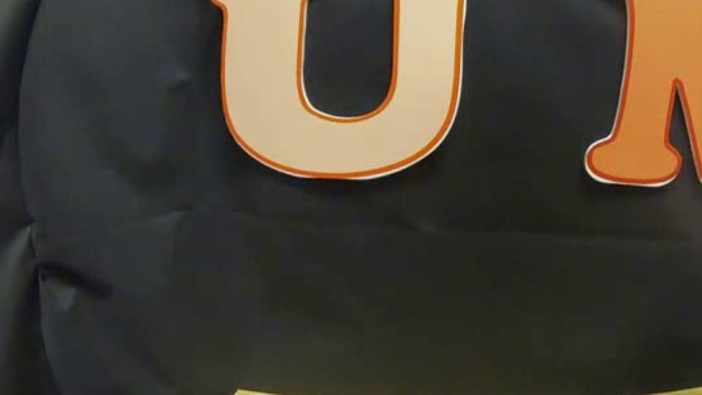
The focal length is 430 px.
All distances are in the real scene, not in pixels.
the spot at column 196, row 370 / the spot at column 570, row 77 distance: 27 in.
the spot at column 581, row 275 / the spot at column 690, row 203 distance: 7 in.
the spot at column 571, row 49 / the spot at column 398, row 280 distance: 14 in.
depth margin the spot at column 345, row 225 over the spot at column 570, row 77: 5 in.
